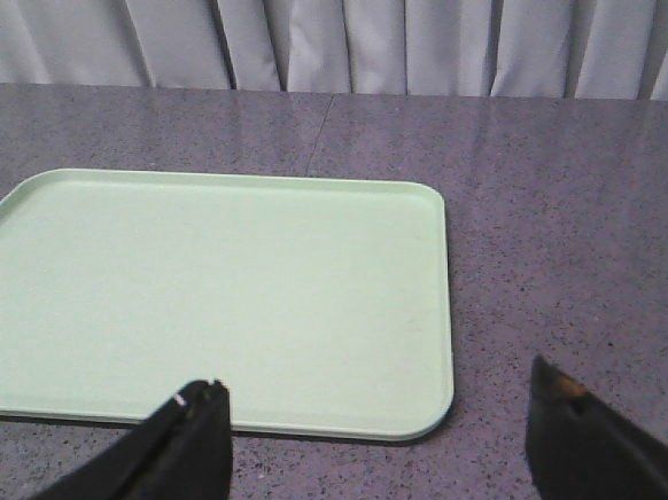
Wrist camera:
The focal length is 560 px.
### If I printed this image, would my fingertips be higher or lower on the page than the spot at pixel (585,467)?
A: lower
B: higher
B

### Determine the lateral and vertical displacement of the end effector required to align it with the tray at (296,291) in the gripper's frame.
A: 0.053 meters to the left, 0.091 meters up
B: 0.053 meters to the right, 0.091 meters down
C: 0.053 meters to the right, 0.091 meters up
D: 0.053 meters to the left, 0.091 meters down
D

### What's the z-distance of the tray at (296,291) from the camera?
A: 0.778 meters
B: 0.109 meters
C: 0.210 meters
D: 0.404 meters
D

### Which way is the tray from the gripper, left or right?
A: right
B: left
B

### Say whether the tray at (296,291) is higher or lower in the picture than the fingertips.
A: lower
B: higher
B

